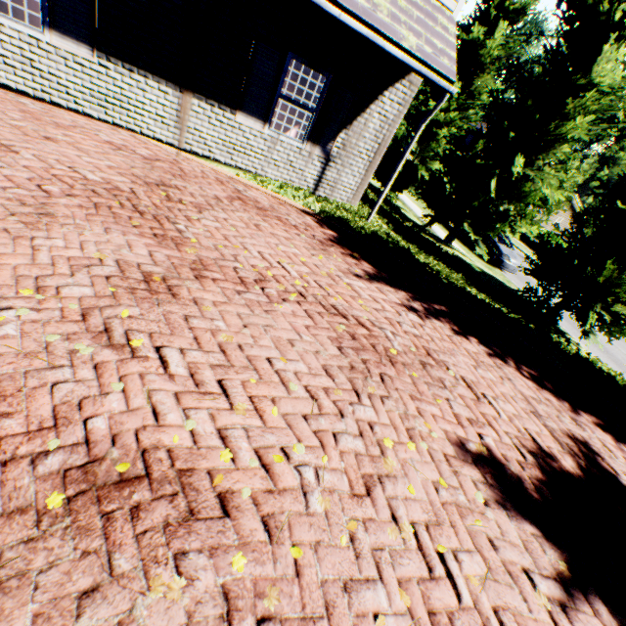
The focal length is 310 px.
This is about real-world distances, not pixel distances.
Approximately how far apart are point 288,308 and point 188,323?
1284mm

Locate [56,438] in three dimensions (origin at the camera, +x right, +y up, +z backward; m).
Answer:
(-1.67, -0.82, -2.03)

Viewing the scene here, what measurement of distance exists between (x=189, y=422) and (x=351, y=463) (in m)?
1.40

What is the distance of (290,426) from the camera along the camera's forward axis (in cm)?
273

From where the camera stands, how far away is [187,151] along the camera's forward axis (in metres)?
7.35

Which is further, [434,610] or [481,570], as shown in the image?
[481,570]

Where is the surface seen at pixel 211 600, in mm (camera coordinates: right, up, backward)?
(-555, -1574, -1716)

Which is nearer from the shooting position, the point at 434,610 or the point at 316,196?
the point at 434,610

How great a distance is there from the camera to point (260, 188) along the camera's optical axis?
7062 millimetres

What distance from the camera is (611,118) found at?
5422 centimetres

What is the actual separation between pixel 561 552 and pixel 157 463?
3706 millimetres

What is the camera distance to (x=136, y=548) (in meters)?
1.77

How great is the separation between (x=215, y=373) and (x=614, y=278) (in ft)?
33.8

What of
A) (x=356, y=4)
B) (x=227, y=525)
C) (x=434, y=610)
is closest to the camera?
(x=227, y=525)

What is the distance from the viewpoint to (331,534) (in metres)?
2.21

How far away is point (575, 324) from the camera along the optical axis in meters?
15.7

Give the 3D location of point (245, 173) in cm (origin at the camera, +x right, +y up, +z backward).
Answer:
(-166, 346, -777)

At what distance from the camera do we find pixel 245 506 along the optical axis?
6.98 ft

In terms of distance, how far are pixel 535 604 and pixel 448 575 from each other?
82 cm

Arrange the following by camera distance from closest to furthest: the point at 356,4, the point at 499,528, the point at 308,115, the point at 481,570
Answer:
the point at 481,570
the point at 499,528
the point at 356,4
the point at 308,115

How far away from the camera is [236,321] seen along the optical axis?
3.51 meters

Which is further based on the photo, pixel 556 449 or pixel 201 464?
pixel 556 449

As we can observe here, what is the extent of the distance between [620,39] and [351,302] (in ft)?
40.6
